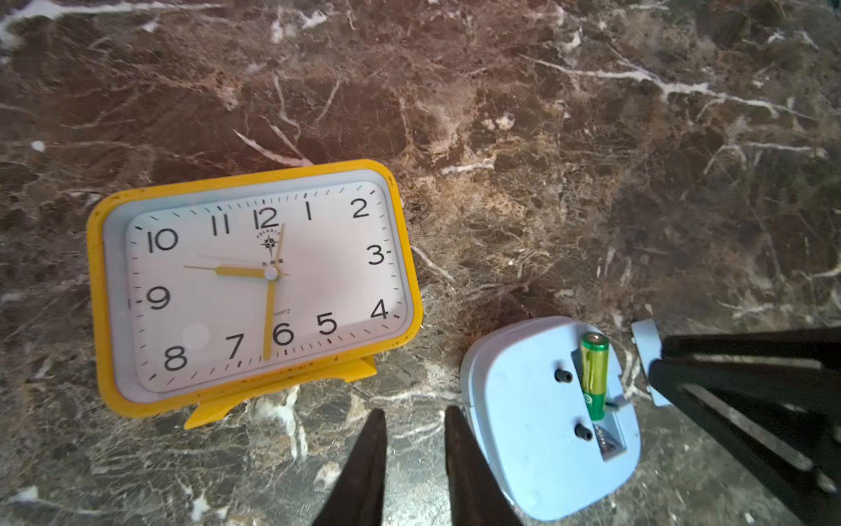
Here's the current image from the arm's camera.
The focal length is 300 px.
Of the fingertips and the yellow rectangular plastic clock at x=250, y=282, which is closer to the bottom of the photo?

The fingertips are nearer the bottom of the photo than the yellow rectangular plastic clock at x=250, y=282.

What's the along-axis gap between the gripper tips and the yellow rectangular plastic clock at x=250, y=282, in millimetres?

About 70 millimetres along the axis.

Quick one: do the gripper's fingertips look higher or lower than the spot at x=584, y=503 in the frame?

In the frame, the gripper's fingertips appear higher than the spot at x=584, y=503.

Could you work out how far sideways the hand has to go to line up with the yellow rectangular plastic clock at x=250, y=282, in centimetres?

Roughly 8.5 centimetres left for the yellow rectangular plastic clock at x=250, y=282.

